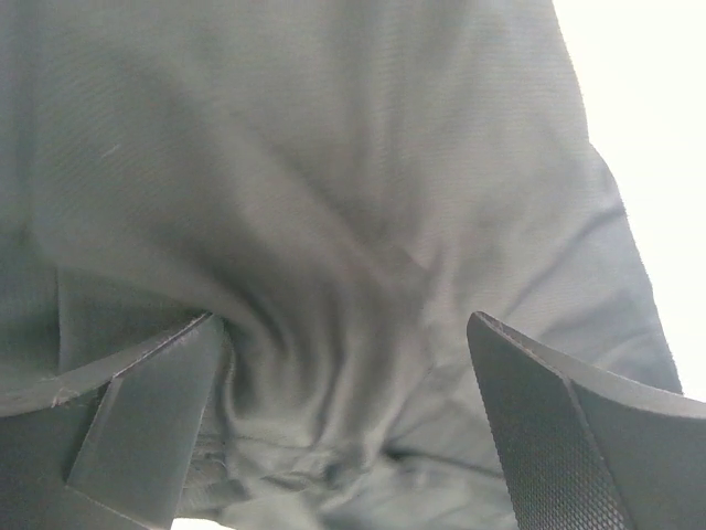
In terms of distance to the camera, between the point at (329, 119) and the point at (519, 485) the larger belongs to the point at (329, 119).
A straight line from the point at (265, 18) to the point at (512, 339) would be 10.4 cm long.
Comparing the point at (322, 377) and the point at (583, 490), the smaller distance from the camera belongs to the point at (583, 490).
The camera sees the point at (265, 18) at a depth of 10.9 cm.
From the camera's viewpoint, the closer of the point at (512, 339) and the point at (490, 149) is the point at (512, 339).
